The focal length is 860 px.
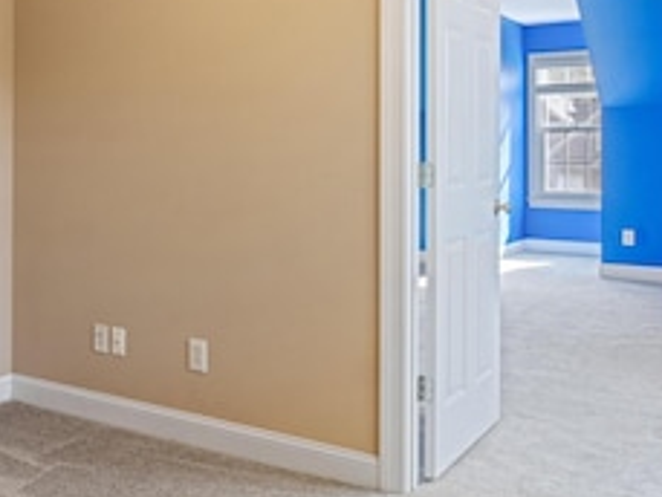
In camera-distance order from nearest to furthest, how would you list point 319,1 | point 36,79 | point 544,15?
point 319,1
point 36,79
point 544,15

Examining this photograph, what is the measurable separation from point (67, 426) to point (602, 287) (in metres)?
5.33

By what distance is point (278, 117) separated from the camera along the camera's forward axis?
3180mm

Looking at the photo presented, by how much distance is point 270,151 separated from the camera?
3.21 meters

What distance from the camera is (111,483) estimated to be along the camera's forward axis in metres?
3.01

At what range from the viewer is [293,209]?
10.5 ft

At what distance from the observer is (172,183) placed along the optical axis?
11.2 ft

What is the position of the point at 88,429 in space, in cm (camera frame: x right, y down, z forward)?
(-102, 74, 355)

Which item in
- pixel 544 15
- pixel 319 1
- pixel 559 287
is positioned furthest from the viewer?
pixel 544 15

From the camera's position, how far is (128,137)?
348cm

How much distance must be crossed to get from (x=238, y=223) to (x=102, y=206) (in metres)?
0.67

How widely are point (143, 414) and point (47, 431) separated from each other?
0.40 m

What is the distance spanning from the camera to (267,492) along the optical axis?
304 cm

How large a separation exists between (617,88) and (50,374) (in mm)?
6020

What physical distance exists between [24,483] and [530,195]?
8.22 metres

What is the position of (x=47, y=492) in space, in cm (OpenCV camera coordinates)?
(-97, 82, 290)

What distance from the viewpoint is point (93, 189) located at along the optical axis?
3.59 m

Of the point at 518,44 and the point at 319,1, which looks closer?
the point at 319,1

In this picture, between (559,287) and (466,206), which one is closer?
(466,206)

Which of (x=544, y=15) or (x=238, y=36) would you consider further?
(x=544, y=15)

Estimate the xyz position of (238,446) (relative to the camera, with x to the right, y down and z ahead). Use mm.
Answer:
(-372, 743, 3363)

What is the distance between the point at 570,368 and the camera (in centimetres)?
500

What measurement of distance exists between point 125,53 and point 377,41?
3.65ft
